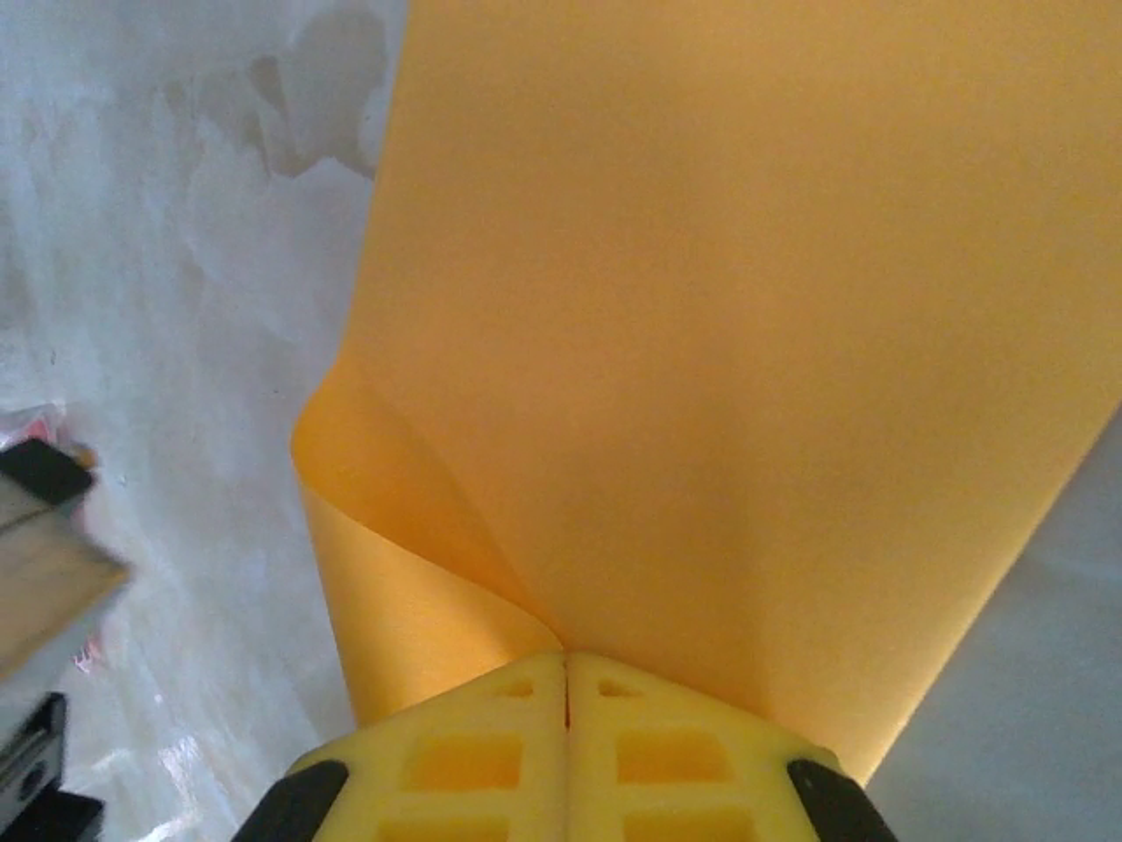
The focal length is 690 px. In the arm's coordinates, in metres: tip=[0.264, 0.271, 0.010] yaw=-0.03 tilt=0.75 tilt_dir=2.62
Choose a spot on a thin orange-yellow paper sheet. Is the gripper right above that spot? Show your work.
Thin orange-yellow paper sheet: pixel (726, 369)
Where the gripper would land: (574, 684)
Offset right in the image ≈ 0.022 m
Offset up in the image ≈ 0.044 m
Image right, in the arm's axes = (cos(yaw), sin(yaw)) = (cos(-0.03), sin(-0.03)) = (1.000, -0.030)
Image up, in the arm's axes = (-sin(yaw), cos(yaw)) = (0.030, 1.000)
Move = offset right · image right + offset up · image up = 0.022 · (1.000, -0.030) + 0.044 · (0.030, 1.000) = (0.023, 0.043) m
Target = tip + move = (0.264, 0.271) + (0.023, 0.043) = (0.287, 0.314) m
Length of the move = √(0.023² + 0.043²) = 0.049 m
Lined up (within 0.02 m)? 0.049 ≥ 0.02, so no
